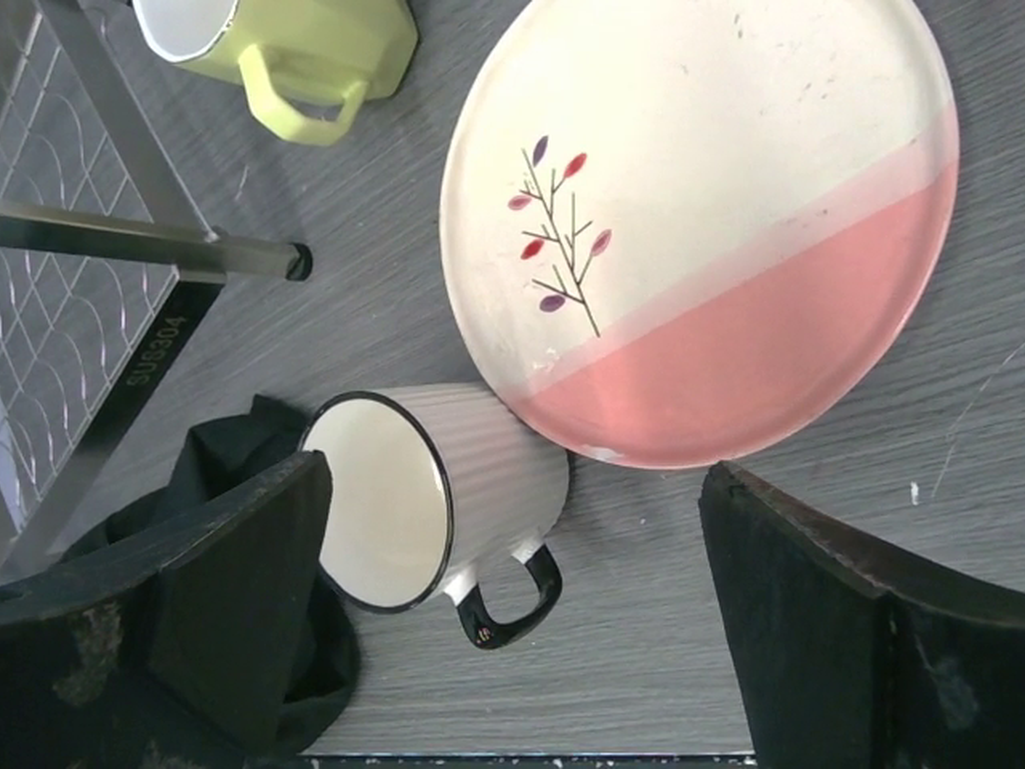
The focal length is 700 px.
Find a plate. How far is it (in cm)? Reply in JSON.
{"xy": [702, 164], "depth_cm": 26.0}
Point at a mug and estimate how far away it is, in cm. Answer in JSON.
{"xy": [447, 473], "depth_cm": 25.1}
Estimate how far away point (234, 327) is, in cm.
46.4
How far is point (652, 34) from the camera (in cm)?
26.3
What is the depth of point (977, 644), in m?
0.060
